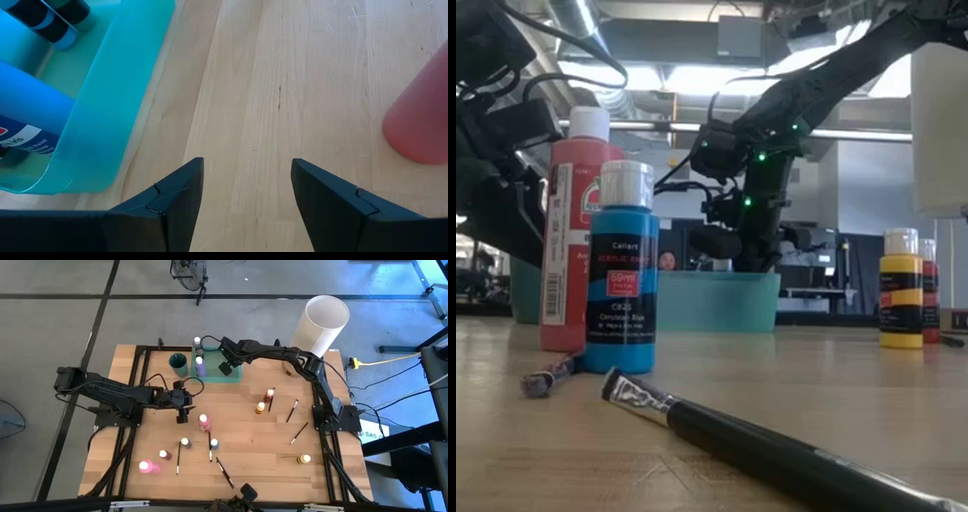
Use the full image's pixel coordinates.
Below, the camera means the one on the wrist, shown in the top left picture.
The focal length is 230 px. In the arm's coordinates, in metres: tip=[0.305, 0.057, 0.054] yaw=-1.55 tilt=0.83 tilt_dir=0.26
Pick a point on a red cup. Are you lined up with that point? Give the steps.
Red cup: pixel (419, 122)
Going straight down, the gripper lands at: (262, 190)
Error right in the picture: about 0.092 m
Error up in the picture: about 0.026 m
Picture right, in the arm's axes = (cos(yaw), sin(yaw)) = (cos(-1.55), sin(-1.55)) = (0.021, -1.000)
Picture up, in the arm's axes = (-sin(yaw), cos(yaw)) = (1.000, 0.021)
Move = error right * picture right + error up * picture up = 0.092 * (0.021, -1.000) + 0.026 * (1.000, 0.021) = (0.028, -0.091) m
Goal = tip + move = (0.305, 0.057) + (0.028, -0.091) = (0.333, -0.034) m
Distance to move = sqrt(0.028^2 + (-0.091)^2) = 0.095 m
Lined up (within 0.02 m)? 0.095 >= 0.02, so no
